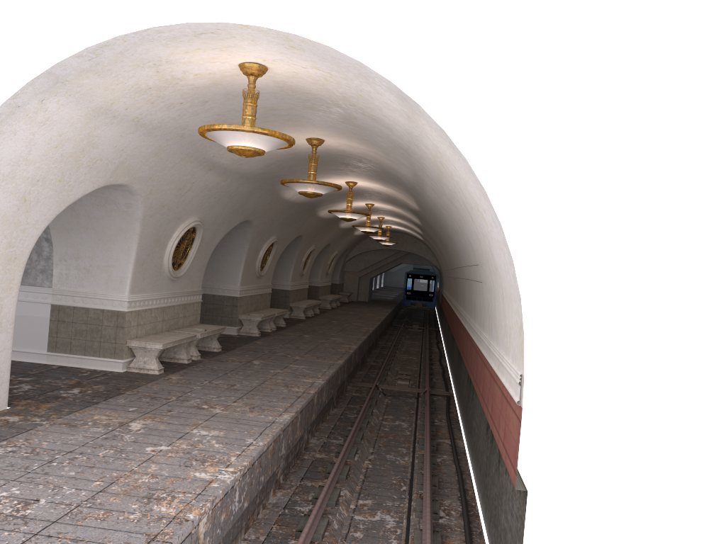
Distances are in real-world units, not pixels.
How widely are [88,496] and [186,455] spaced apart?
1292mm

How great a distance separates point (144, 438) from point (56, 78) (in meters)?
3.69

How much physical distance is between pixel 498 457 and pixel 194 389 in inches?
180

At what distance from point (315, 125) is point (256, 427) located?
4.36 meters

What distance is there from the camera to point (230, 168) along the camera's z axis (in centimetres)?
1084

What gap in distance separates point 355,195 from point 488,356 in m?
10.3

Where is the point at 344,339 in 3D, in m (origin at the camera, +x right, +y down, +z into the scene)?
(-0.49, 1.83, 17.04)

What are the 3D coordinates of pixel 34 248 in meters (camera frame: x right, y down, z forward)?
(-5.32, -0.37, 10.17)

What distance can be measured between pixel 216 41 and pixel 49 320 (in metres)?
6.40

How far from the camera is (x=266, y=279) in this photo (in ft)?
61.2

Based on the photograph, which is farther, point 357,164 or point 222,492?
point 357,164

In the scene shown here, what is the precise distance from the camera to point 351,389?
15496 mm

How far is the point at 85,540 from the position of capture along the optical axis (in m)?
4.27

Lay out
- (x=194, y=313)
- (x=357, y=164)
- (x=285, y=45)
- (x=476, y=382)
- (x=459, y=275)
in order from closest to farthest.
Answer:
(x=285, y=45) < (x=476, y=382) < (x=357, y=164) < (x=194, y=313) < (x=459, y=275)

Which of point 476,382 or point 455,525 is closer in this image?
point 455,525

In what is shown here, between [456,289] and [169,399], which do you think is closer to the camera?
[169,399]

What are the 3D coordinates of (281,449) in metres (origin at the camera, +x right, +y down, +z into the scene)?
(-1.00, 2.16, 7.65)

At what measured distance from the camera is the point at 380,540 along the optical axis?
7.32 meters

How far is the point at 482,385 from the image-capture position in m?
8.53

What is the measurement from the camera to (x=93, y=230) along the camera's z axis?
32.5ft

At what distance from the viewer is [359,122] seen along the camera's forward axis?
8.15 m

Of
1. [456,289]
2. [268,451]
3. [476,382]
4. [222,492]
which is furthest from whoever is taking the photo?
[456,289]

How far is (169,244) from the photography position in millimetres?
11077
